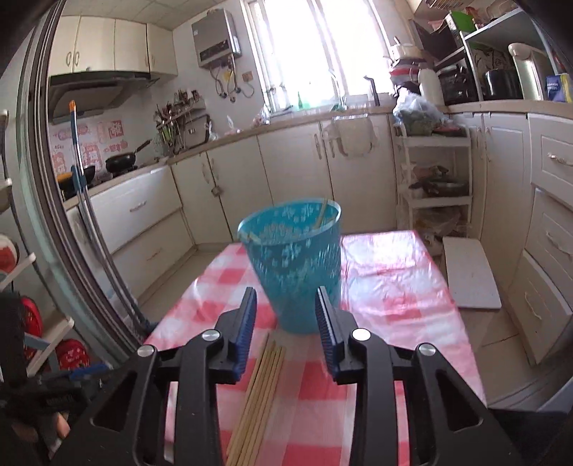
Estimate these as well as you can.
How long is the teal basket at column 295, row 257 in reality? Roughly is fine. 8 inches
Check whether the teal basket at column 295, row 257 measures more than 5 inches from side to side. no
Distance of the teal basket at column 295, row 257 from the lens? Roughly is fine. 9 inches
